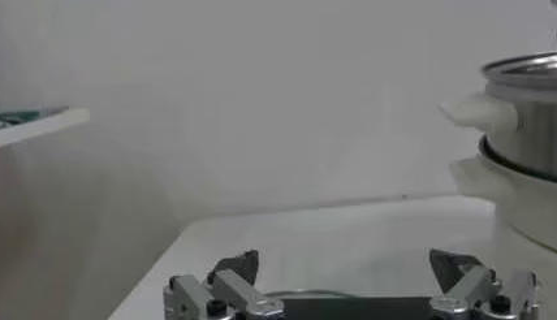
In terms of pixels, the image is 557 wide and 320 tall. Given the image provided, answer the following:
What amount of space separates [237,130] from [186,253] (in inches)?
8.09

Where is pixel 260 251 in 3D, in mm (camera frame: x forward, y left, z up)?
(576, 22, -122)

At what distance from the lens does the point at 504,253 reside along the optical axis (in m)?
0.352

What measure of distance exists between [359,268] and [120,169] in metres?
0.454

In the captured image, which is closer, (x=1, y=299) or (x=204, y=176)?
(x=204, y=176)

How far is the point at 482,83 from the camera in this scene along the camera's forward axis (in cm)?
61.3

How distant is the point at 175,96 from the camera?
70.0 cm

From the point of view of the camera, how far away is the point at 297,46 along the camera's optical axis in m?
0.647

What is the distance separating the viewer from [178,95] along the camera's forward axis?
2.293ft

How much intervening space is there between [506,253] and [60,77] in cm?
69.6

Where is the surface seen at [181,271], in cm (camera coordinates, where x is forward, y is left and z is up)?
(56.2, 12.2, -14.2)

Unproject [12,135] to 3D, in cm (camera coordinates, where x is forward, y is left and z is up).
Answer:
(48.7, 28.4, 2.6)

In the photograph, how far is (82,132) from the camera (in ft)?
2.436

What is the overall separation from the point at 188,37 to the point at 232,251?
0.332 metres

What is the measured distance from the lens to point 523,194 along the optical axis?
30.4 cm

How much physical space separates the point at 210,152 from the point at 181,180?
0.071 m

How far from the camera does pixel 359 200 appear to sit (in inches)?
27.20

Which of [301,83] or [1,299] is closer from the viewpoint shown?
[301,83]

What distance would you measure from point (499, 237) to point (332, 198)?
353mm

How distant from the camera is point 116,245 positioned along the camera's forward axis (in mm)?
787

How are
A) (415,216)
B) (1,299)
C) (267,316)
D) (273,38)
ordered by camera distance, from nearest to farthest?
(267,316)
(415,216)
(273,38)
(1,299)

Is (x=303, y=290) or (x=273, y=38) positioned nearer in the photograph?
(x=303, y=290)

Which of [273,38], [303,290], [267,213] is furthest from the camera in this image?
[267,213]
